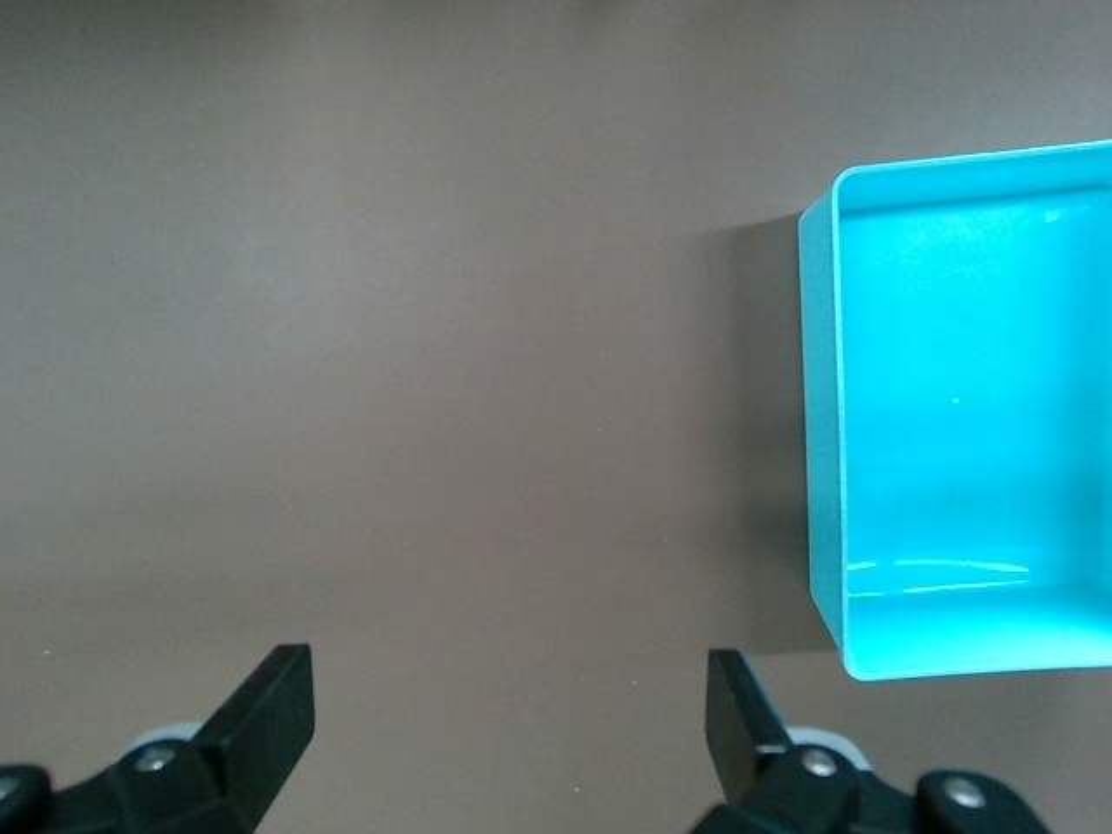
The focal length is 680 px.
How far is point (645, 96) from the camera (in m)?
0.479
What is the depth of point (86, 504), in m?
0.550
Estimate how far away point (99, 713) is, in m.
0.580
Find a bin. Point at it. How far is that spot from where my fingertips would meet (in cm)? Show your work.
Where the fingertips would meet: pixel (515, 664), depth: about 16.4 cm
Bin: pixel (820, 435), depth: about 46.8 cm
Ahead = object depth - fingertip depth = 46.8 - 16.4 = 30.4 cm
Right of the fingertips: about 19.3 cm
Down from the fingertips: about -4.9 cm
Total distance = sqrt(ahead^2 + right^2 + down^2) = sqrt(30.4^2 + 19.3^2 + (-4.9)^2) = 36.3 cm
